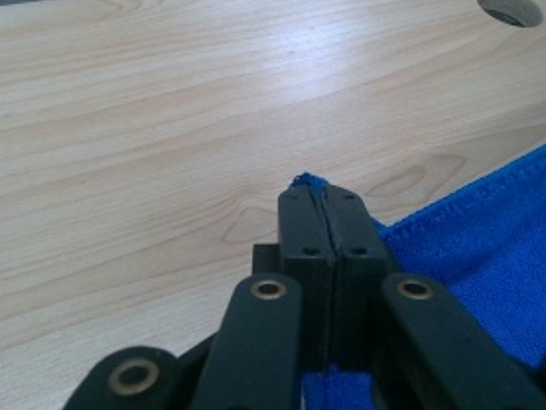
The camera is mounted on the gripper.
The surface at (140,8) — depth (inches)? 10.0 inches
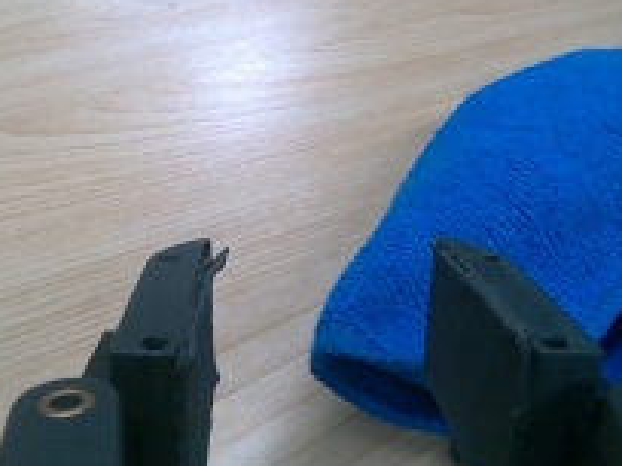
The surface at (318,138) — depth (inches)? 8.8 inches
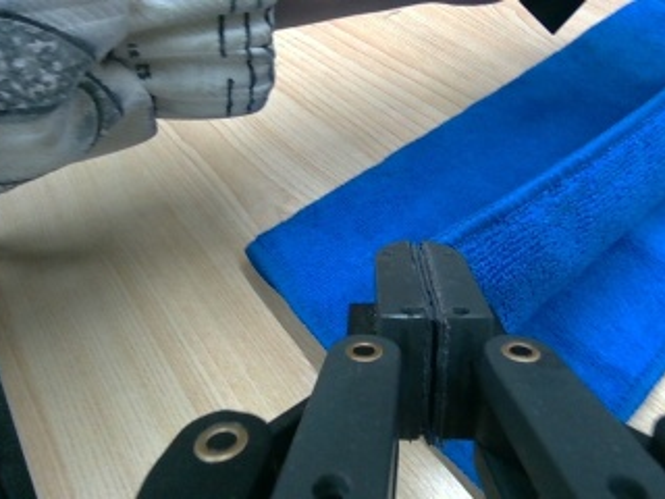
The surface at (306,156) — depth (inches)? 9.7 inches
